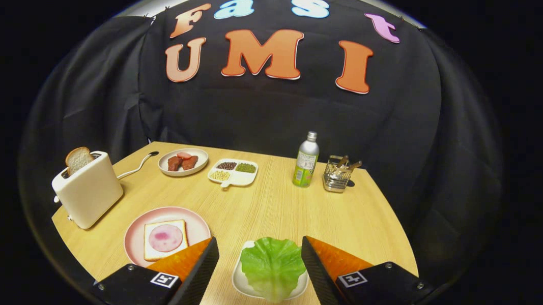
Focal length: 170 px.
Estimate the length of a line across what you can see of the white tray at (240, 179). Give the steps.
Actual span ≈ 16.8 cm
Edge pixels: (208, 173), (256, 173)
Apparent span = 256 - 208 = 48 px
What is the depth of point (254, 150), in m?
0.845
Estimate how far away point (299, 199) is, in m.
0.477
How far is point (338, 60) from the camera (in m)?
0.493
